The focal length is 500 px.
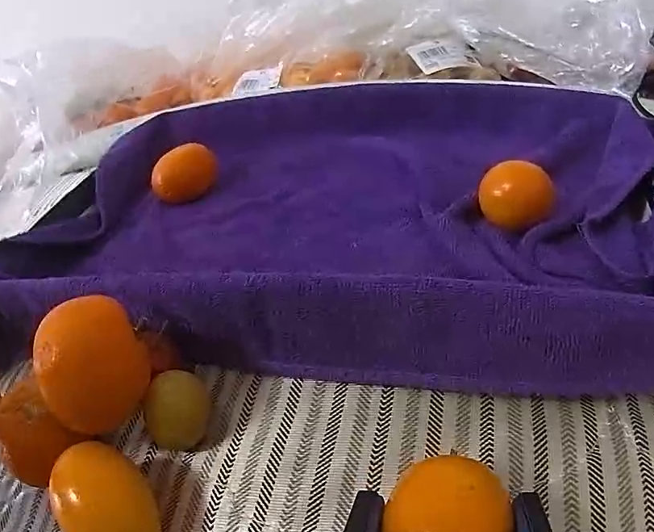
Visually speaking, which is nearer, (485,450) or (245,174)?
(485,450)

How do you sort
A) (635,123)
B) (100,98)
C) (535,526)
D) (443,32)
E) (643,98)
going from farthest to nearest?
(100,98) → (443,32) → (643,98) → (635,123) → (535,526)

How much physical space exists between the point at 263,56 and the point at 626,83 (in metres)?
0.32

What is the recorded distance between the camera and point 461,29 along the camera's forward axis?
0.34 metres

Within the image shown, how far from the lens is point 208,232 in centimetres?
25.8

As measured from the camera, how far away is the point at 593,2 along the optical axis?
0.28m

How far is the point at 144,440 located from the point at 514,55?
1.061ft

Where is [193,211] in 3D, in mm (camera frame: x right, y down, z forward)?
(-79, -34, 284)

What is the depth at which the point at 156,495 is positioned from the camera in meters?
0.14

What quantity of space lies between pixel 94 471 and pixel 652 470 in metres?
0.16

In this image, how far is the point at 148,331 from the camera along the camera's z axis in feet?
0.58

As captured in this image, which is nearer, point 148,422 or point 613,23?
point 148,422

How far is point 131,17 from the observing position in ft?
1.65

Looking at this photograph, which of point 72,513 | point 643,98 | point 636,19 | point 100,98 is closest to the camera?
point 72,513

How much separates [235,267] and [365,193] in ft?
0.25

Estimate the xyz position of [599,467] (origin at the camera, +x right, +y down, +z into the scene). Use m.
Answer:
(0.074, 0.054, 0.113)

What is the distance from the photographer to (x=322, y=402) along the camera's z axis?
0.16 m

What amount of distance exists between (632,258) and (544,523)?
0.12m

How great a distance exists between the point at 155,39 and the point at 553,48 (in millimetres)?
425

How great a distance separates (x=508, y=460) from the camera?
0.12 m

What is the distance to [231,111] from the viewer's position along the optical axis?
13.67 inches

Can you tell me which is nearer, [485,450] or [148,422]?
[485,450]

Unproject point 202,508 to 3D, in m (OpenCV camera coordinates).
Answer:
(-0.040, 0.069, 0.134)
